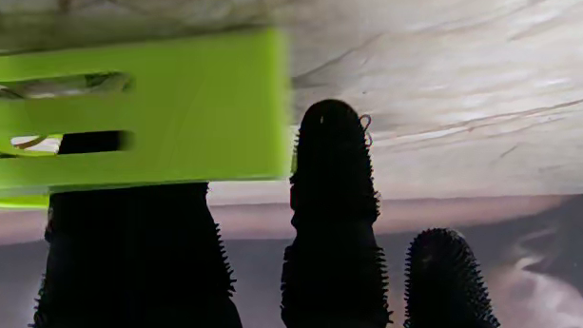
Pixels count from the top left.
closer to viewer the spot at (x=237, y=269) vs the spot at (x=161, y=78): The spot at (x=161, y=78)
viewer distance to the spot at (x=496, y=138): 21.7 centimeters
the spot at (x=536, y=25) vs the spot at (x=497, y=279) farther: The spot at (x=497, y=279)
